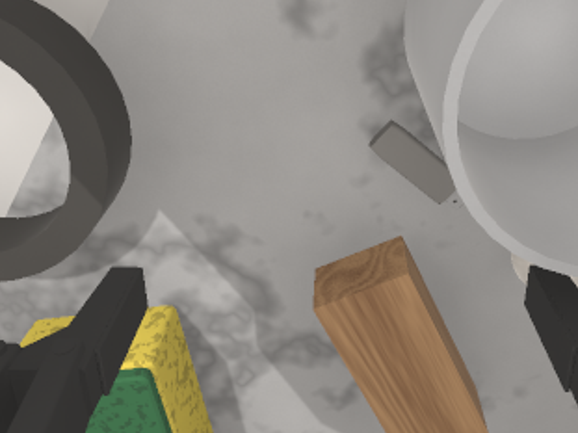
Determine the distance from the plug @ x=415, y=164 to the block @ x=398, y=350. Round it.
3 inches.
How far is the plug @ x=415, y=164 from me, looking through this camera? Round it.
8 inches.
Work out whether pixel x=95, y=173 or pixel x=177, y=292 is the more distant one.
Pixel x=177, y=292.
If I'm looking through this camera, how far away is pixel x=519, y=54? Round it.
7 inches.
the depth at the block @ x=398, y=350? Round it.
9 inches.
is pixel x=80, y=292 nearer to camera compared to pixel x=398, y=196
True or false?
False.
Find the distance between pixel x=106, y=262 and the camera. Round it.
10 inches.
